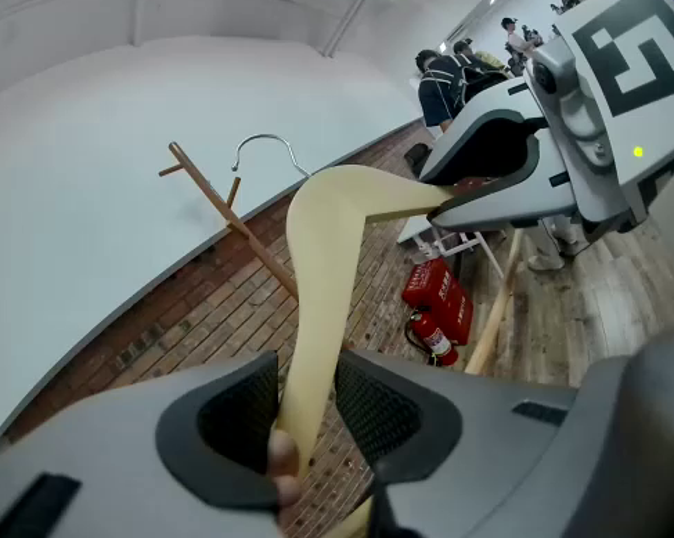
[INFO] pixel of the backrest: Backrest not visible
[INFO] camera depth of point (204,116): 73.4 centimetres
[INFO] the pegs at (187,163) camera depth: 48.6 centimetres
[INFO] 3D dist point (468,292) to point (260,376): 179.6 centimetres
